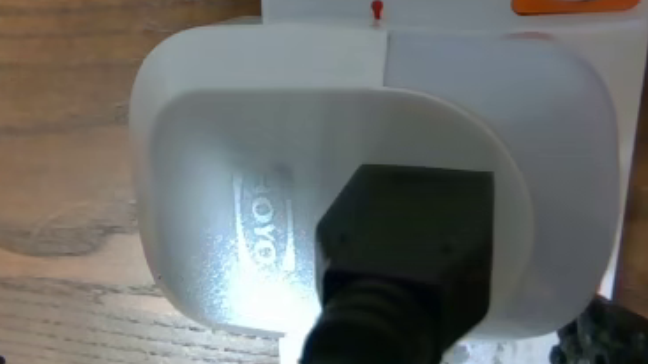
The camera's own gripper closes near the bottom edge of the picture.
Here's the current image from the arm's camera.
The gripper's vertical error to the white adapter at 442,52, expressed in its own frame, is 5.2 cm up.
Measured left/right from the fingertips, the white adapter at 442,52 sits 2.5 cm right.
